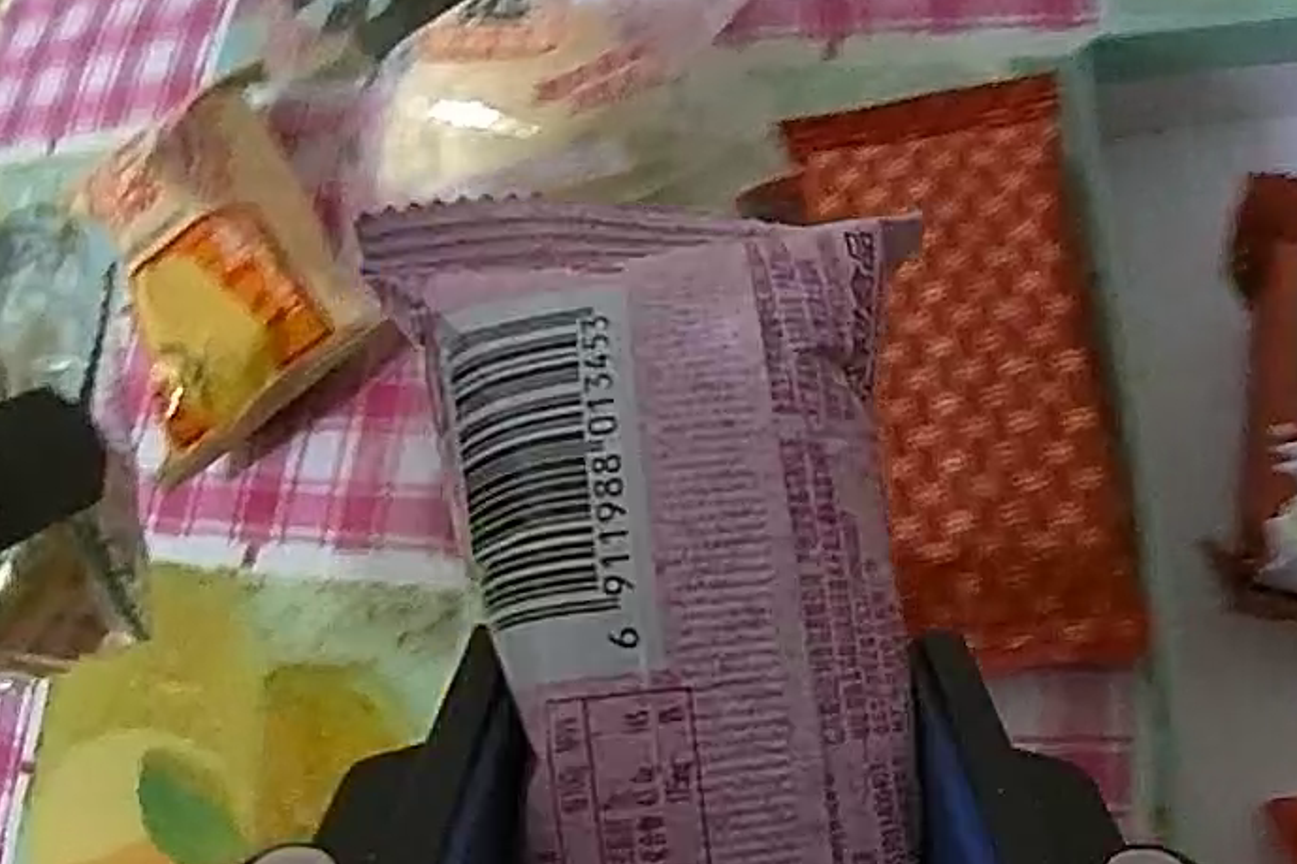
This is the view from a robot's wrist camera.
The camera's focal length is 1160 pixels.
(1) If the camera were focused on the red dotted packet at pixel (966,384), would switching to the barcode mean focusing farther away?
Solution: No
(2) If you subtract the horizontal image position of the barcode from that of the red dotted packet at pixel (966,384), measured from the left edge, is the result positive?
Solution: Yes
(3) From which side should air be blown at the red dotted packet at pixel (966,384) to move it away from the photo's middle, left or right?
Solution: Left
